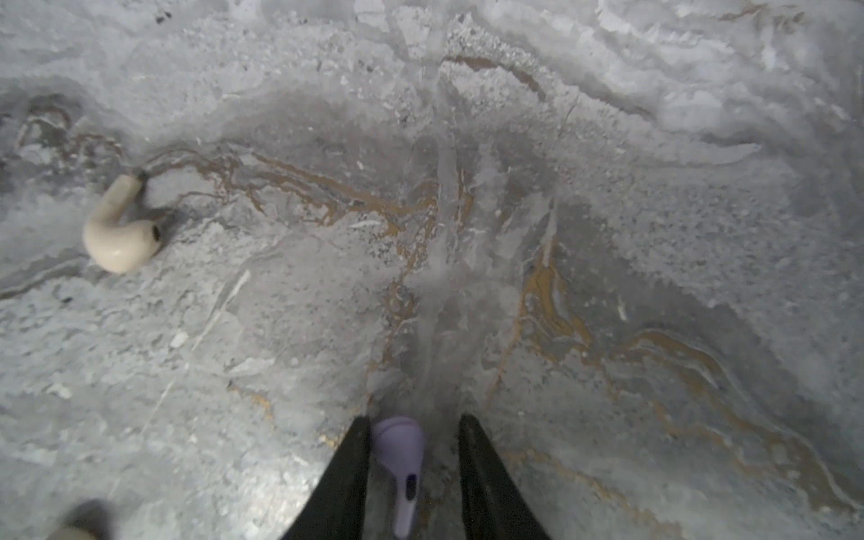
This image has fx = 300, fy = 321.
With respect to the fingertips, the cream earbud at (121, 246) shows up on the left side of the frame.
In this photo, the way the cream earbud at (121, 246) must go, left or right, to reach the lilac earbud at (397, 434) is right.
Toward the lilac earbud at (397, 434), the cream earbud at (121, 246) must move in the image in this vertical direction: down.
